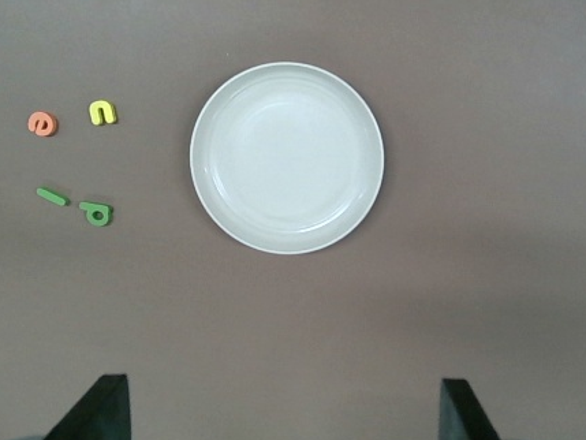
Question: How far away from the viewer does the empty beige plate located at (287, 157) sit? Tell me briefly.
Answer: 22.1 inches, roughly.

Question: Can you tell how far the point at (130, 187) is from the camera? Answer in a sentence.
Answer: I'd estimate 23.0 inches.

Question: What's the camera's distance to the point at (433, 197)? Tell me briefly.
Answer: About 22.4 inches.

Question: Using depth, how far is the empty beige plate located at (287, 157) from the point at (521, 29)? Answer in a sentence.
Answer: It's about 10.8 inches.

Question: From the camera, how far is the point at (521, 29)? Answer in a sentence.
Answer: Its depth is about 20.4 inches.

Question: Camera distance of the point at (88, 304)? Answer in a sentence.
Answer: I'd say 24.5 inches.

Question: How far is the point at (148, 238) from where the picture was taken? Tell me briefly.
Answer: Roughly 23.6 inches from the viewpoint.

